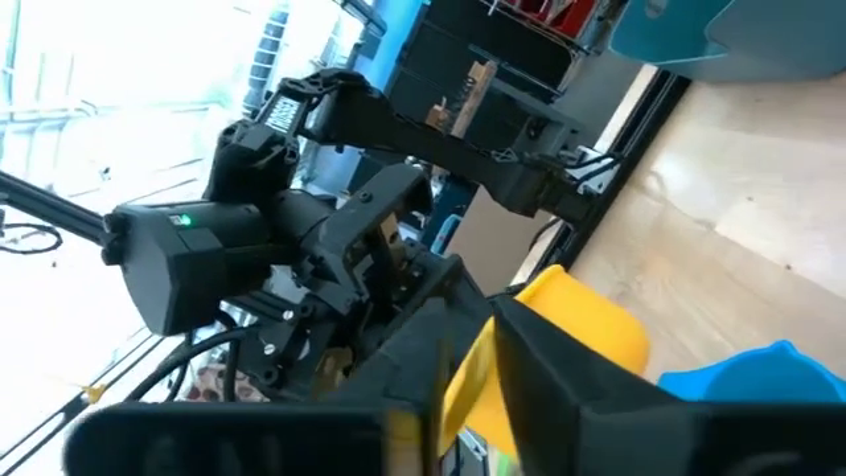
how much distance between gripper fingers and the light blue cup located at (771,374)
Tell me briefly. 23.1 centimeters.
